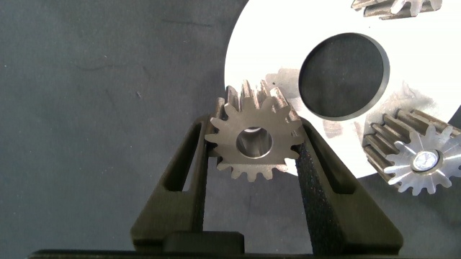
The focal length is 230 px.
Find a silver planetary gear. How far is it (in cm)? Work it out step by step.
Pixel: (256, 124)
Opposite edges: (216, 117), (291, 146)
Apparent size = √((291 - 216)² + (146 - 117)²) = 80 px
Real size ≈ 3.4 cm
Distance from the camera = focal length × real size / apparent size = 230 × 3.4 / 80 = 9.8 cm
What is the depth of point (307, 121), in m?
0.11
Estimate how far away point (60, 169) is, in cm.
18.3
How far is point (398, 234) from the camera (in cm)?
6.4
